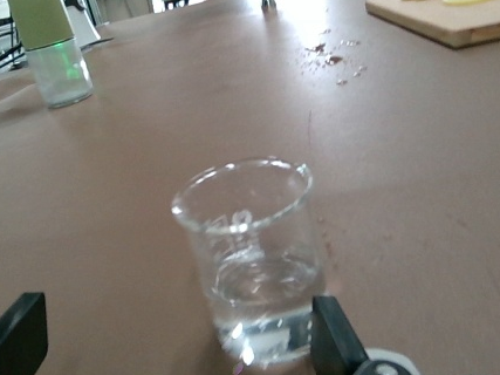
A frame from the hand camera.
Q1. Please tell me how far I should go up or down in the gripper frame to center on the cup located at (241,210). In mm, please. Count down as positive.
A1. -10

Q2. Could you work out how far sideways the hand must move to line up with the cup located at (241,210)? In mm, please. Use signs: + is right.
A2. +28

Q3. I need the approach-axis distance from the fingertips to the cup located at (241,210). In mm, please.
A3. 90

